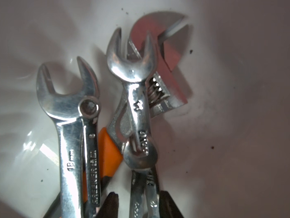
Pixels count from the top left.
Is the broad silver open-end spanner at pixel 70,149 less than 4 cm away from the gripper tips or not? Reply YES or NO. NO.
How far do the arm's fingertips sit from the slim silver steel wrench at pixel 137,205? Approx. 1.5 cm.
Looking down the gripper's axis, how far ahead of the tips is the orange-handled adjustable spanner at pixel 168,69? Approx. 3.3 cm.
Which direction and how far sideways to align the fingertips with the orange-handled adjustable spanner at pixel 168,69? 2.0 cm right.
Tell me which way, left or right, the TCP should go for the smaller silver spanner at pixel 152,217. Right.
